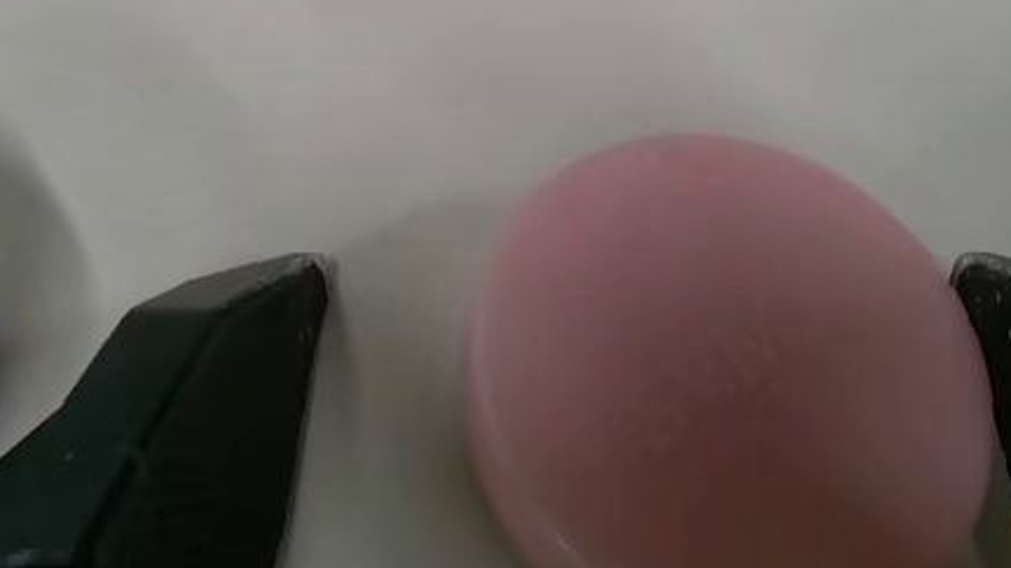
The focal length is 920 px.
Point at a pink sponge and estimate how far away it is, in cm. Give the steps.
Position in the image: (724, 389)
Edge pixels: (469, 396), (991, 396)
Apparent size = 991 - 469 = 522 px
Real size ≈ 5.0 cm
Depth = focal length * real size / apparent size = 920 * 5.0 / 522 = 8.8 cm
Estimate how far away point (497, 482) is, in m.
0.09
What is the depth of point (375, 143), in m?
0.12
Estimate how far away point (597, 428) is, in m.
0.08
